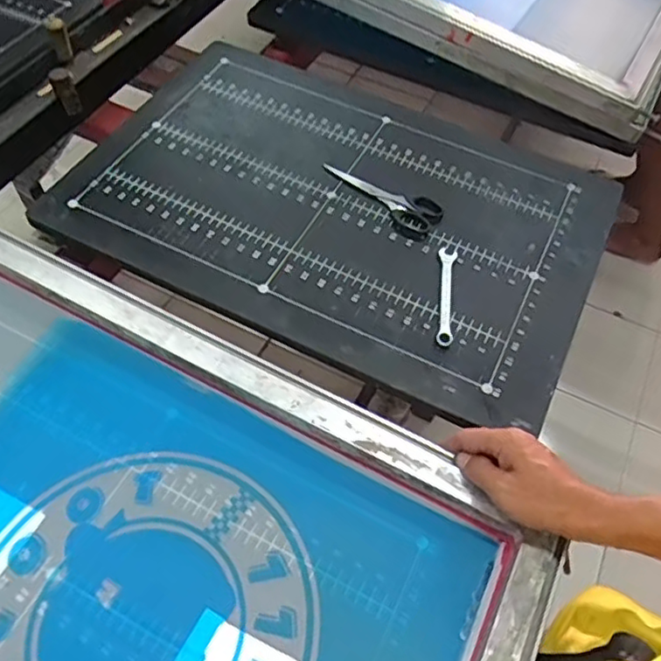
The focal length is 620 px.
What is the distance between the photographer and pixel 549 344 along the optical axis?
0.643m

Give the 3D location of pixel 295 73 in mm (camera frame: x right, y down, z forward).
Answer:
(-50, -366, 884)

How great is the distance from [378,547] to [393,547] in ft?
0.041

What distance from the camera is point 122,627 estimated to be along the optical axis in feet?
1.544

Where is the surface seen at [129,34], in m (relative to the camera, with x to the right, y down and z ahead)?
(-0.293, -0.432, 0.906)

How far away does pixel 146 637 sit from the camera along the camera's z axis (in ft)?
1.535

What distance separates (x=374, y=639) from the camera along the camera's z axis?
1.557 ft

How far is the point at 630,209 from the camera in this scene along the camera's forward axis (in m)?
1.796

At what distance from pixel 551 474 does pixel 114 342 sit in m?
0.413

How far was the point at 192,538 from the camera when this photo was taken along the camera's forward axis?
0.511 metres

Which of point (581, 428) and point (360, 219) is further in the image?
point (581, 428)

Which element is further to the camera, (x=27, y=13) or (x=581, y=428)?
(x=581, y=428)

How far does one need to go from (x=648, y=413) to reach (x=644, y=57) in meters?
0.994

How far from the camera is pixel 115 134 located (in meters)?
0.810

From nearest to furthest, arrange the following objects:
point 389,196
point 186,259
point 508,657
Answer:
point 508,657 < point 186,259 < point 389,196

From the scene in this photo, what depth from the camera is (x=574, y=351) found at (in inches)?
70.61

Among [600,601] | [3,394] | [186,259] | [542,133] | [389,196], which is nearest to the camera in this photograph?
[600,601]

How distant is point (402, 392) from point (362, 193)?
270 mm

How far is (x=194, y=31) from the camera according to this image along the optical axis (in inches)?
41.55

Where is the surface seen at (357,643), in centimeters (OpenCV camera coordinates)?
(2.0, 23.9, 47.2)

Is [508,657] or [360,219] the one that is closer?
[508,657]

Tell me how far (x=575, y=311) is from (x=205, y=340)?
396 millimetres

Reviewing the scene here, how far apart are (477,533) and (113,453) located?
0.325 metres
